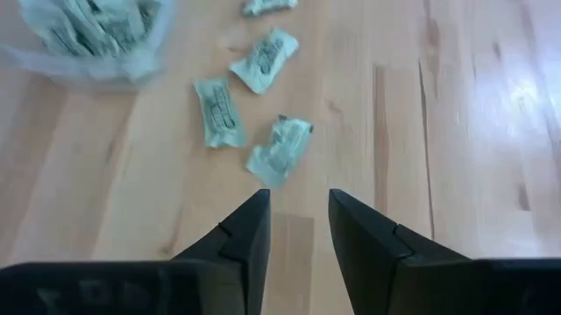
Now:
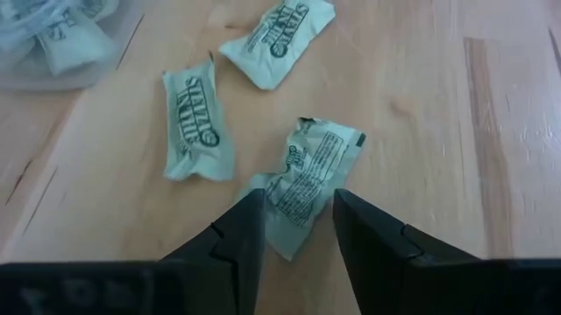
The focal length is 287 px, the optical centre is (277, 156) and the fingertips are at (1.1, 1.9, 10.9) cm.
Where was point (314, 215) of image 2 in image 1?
[288, 168]
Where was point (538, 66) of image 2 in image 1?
[410, 86]
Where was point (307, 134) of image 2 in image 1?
[283, 125]
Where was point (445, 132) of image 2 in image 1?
[358, 123]
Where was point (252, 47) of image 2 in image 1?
[249, 67]
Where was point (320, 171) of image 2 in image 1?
[290, 145]
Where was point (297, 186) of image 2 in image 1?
[279, 153]
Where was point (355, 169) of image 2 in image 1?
[309, 145]
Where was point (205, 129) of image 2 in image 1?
[227, 119]
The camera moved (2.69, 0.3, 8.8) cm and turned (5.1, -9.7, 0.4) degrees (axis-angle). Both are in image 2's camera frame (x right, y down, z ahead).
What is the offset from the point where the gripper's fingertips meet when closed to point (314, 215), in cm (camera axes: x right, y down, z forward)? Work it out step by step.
In image 1: (288, 168)
Lens distortion: small
With the camera's turn undone = (288, 168) rotated by (-5.1, 9.7, -0.4) degrees = (338, 194)
Parallax in x = 338 - 314 = 24 px
Pixels from centre = 338 - 277 = 61 px
Depth = (focal length * move right - pixels from centre * move ahead) / parallax = (287 * 2.69 - 61 * 8.8) / 24 = (772.03 - 536.8) / 24 = 235.23 / 24 = 9.8 cm
Right of the camera = (x - centre x) * depth / focal length = (314 - 277) * 9.8 / 287 = 1.3 cm
Down from the camera = (y - centre y) * depth / focal length = (215 - 156) * 9.8 / 287 = 2.0 cm
Offset = (right, down, depth) - fingertips = (1.3, 2.0, 9.8) - (1.1, 1.9, 10.9) = (0.2, 0.1, -1.1) cm
Between the fingers? yes
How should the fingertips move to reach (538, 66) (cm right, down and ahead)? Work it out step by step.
In image 1: (410, 86)
Lens distortion: small
With the camera's turn undone = (410, 86) rotated by (-5.1, 9.7, -0.4) degrees = (471, 106)
Parallax in x = 471 - 538 = -67 px
Pixels from centre = 471 - 277 = 194 px
Depth = (focal length * move right - pixels from centre * move ahead) / parallax = (287 * 2.69 - 194 * 8.8) / (-67) = (772.03 - 1707.2) / (-67) = -935.17 / (-67) = 14.0 cm
Right of the camera ≈ 12.9 cm
Down from the camera ≈ -4.4 cm
Offset = (right, down, depth) - fingertips = (12.9, -4.4, 14.0) - (1.1, 1.9, 10.9) = (11.8, -6.3, 3.1) cm
Between the fingers? no
